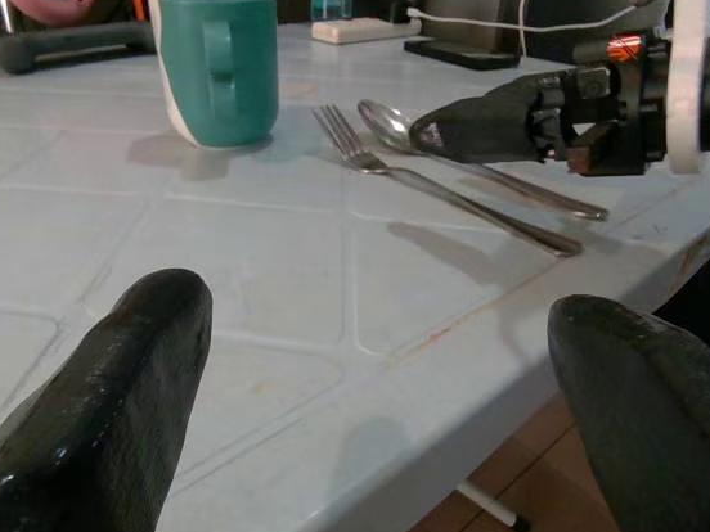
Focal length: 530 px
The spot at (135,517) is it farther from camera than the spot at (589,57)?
no

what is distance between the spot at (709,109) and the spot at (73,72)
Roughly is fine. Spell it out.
sixty centimetres

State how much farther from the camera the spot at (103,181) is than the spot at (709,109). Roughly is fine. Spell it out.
thirteen centimetres

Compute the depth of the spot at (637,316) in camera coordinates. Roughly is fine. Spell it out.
nine centimetres

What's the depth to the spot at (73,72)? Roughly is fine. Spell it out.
fifty-seven centimetres

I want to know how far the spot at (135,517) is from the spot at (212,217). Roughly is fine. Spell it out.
twenty-three centimetres

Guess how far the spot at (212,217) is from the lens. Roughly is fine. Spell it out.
twenty-eight centimetres

